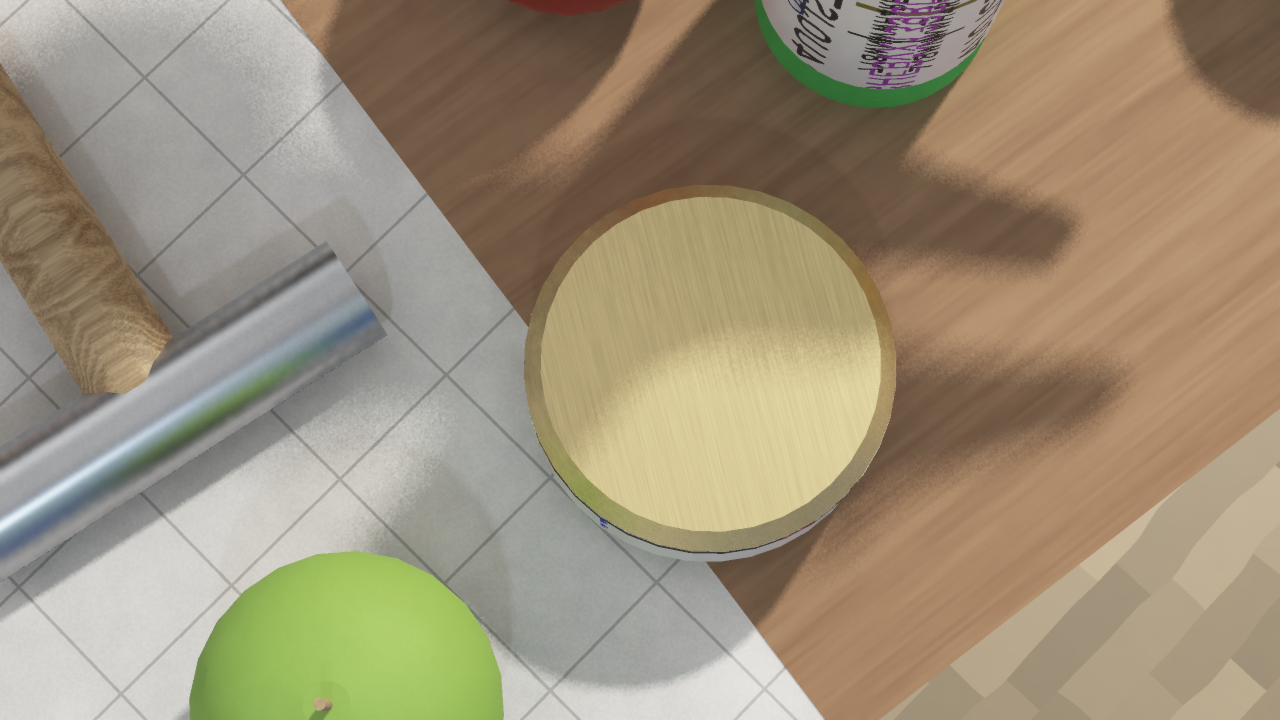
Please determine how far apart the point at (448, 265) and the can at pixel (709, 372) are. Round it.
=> About 8 centimetres
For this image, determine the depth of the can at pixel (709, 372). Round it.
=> About 46 centimetres
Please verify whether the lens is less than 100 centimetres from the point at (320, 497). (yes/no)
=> Yes
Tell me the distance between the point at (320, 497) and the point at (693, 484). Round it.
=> About 10 centimetres
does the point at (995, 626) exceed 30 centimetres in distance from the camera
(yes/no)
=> Yes
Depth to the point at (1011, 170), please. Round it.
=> About 51 centimetres
